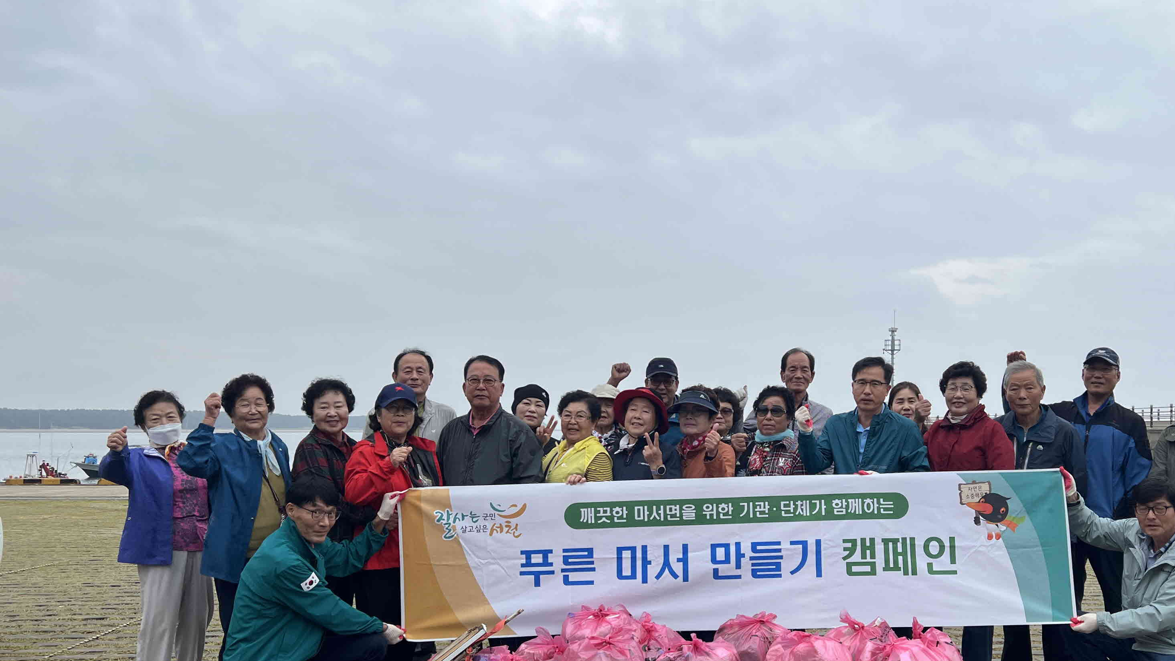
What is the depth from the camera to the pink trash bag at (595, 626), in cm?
418.4
